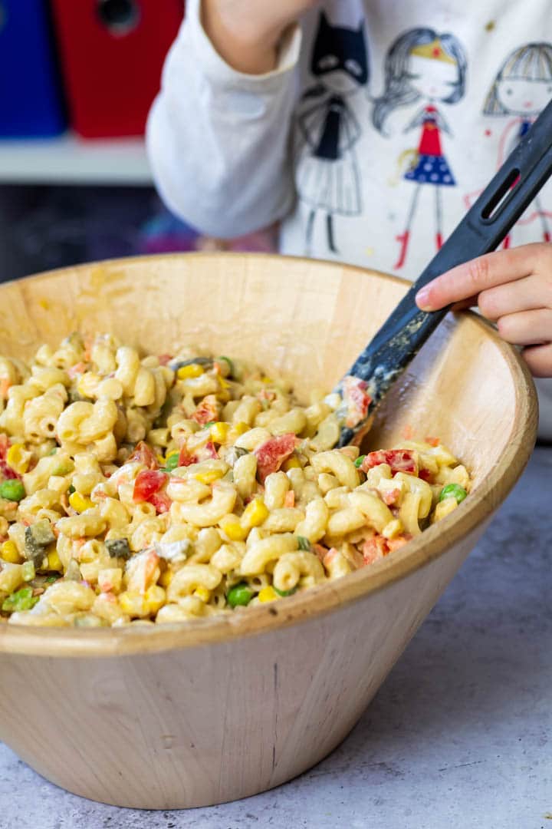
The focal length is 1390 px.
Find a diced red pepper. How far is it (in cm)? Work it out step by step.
Position in the image: (392, 460)
Opposite edges: (364, 459), (415, 462)
Size in pixels = sqrt((415 - 364)^2 + (462 - 459)^2) = 51 px
Real size: about 1.9 cm
Distance = focal length * real size / size in pixels = 1390 * 1.9 / 51 = 51.8 cm
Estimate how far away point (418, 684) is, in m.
0.515
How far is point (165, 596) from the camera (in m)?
0.462
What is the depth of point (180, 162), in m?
0.665
